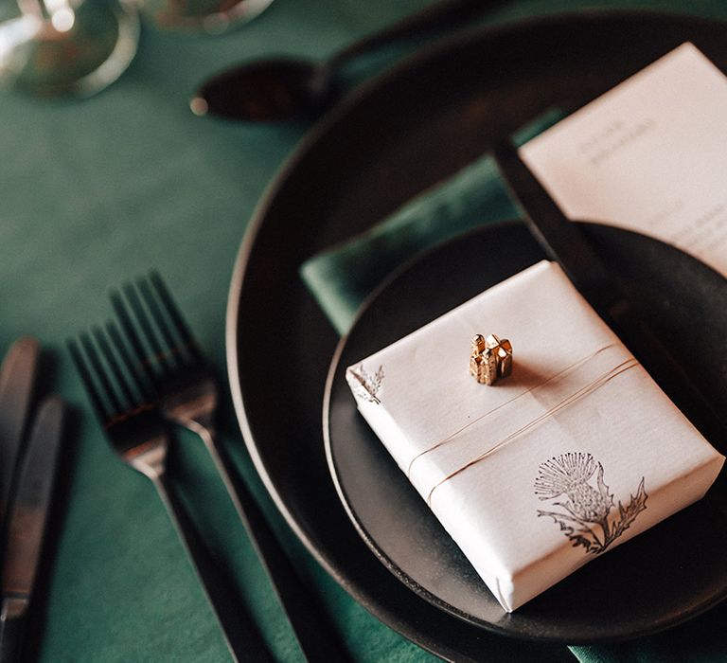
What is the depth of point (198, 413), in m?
0.488
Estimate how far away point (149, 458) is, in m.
0.481
